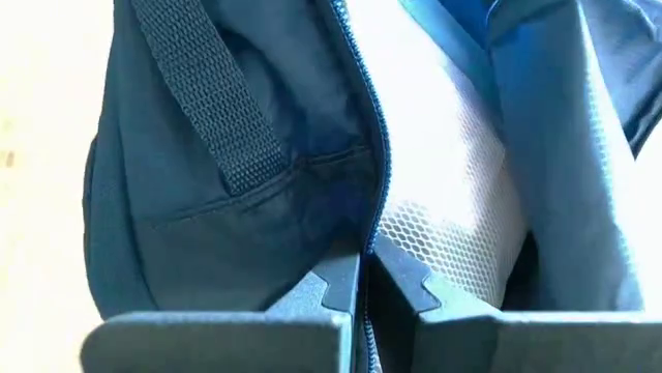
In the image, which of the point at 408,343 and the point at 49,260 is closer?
the point at 408,343

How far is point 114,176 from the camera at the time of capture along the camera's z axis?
0.326 feet

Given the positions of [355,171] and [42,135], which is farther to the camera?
[42,135]

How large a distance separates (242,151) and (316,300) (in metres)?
0.05

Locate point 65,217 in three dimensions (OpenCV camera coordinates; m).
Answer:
(-0.127, 0.014, 0.158)

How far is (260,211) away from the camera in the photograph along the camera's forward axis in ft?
0.32

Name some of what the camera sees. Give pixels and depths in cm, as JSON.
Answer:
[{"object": "webbing strap", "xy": [207, 104], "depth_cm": 9.1}]

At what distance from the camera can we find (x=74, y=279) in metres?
0.16

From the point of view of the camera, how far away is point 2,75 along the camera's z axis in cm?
15.8

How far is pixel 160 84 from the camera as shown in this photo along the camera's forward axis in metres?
0.09

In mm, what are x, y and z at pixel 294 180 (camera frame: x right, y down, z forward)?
(-11, -2, 97)

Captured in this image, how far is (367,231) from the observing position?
0.09 metres

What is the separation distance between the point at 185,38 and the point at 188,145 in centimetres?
2.9

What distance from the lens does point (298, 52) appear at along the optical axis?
0.09 metres

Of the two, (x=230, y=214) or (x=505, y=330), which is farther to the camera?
(x=230, y=214)

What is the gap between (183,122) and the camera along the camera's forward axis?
0.313ft

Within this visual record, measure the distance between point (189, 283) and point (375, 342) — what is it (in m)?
0.06
